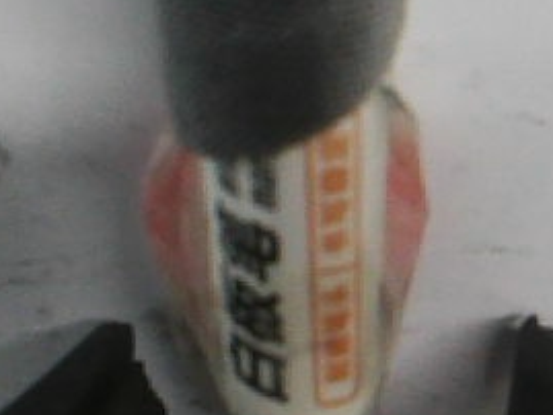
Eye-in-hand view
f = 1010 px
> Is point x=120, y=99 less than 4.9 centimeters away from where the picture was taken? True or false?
False.
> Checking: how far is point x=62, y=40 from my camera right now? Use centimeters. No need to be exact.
11
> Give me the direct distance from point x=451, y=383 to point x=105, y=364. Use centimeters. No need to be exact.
5
